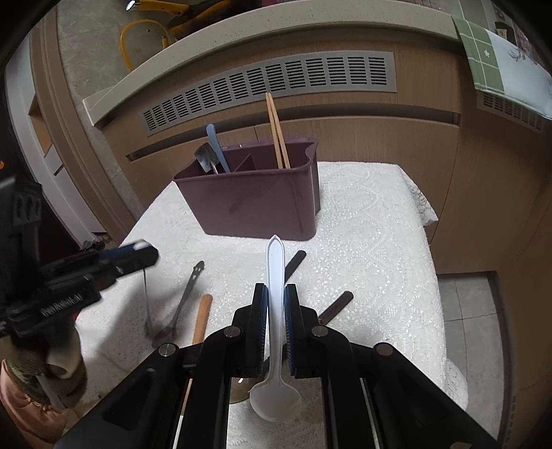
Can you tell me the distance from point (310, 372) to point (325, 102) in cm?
40.2

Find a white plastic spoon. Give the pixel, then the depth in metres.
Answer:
(275,311), 0.119 metres

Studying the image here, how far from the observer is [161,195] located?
47.4cm

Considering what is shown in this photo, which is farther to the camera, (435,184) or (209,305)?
(435,184)

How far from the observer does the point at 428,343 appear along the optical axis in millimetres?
141

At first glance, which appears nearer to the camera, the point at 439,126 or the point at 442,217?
the point at 439,126

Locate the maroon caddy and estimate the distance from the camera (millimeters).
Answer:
(255, 197), 238 millimeters

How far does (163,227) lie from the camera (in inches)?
14.64

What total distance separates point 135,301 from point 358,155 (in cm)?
47.8

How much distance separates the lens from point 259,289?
0.372 ft

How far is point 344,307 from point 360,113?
346 mm

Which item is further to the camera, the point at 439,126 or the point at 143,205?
the point at 143,205

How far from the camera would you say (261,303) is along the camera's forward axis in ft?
0.329

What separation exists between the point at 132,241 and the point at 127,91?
36.9 centimetres

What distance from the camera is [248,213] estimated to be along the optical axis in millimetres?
263

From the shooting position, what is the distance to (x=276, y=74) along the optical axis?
1.014ft

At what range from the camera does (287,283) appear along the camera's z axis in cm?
23.3

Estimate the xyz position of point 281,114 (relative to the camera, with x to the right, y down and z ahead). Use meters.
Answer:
(0.013, -0.238, 0.375)

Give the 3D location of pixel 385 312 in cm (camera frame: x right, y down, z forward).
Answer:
(10.9, 7.7, 17.9)
